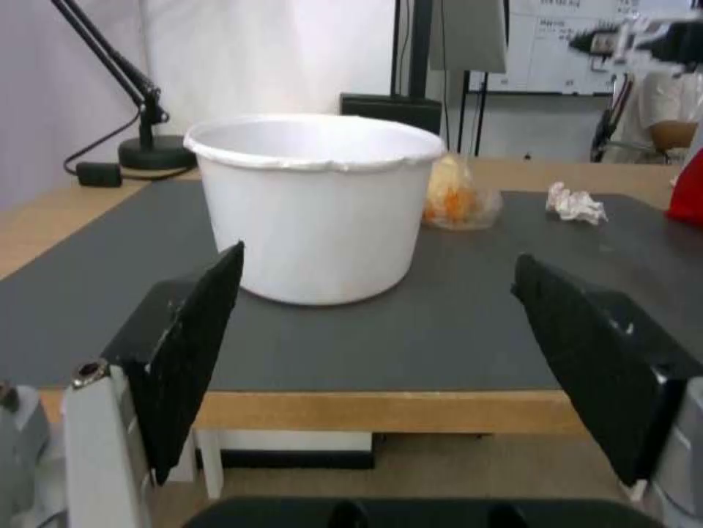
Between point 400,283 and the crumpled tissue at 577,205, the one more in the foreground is point 400,283.
